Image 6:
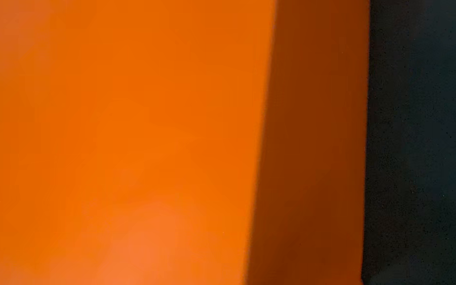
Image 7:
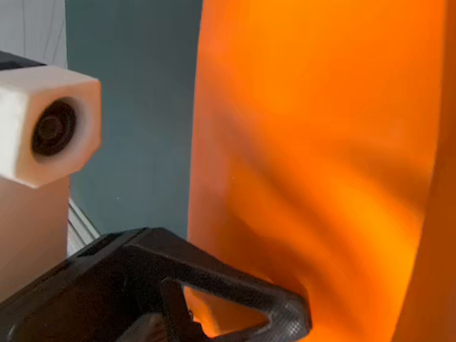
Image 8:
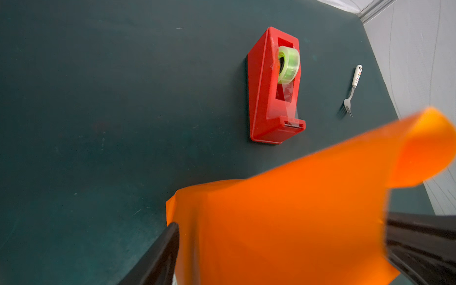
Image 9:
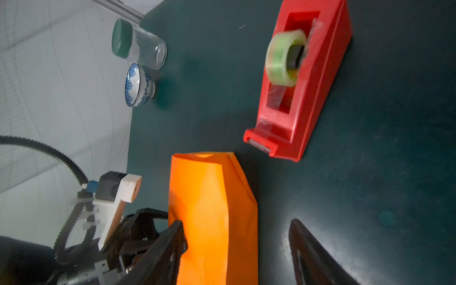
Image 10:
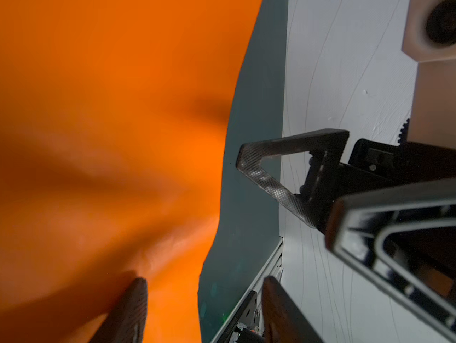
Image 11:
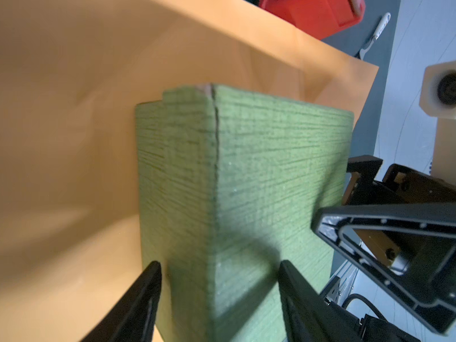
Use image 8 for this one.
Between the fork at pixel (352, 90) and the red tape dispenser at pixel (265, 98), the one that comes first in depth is the red tape dispenser.
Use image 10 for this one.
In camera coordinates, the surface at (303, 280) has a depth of 24.9 in.
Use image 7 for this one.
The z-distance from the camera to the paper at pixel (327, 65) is 5.1 in.
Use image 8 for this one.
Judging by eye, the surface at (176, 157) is 8.4 in from the camera.
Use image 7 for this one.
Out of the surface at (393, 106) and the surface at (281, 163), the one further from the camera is the surface at (281, 163).
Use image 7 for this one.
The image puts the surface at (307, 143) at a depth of 5.7 in.
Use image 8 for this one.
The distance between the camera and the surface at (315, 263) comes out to 2.6 in.
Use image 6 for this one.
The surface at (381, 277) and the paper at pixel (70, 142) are 3.4 in apart.
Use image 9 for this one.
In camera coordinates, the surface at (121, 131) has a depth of 25.0 in.
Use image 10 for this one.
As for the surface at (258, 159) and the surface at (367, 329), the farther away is the surface at (367, 329).
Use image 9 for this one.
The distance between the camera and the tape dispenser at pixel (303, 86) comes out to 5.9 in.
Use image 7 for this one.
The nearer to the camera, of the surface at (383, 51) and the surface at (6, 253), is the surface at (383, 51).
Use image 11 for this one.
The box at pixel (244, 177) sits 2.7 in from the camera.
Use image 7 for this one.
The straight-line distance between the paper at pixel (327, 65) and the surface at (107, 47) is 18.2 in.
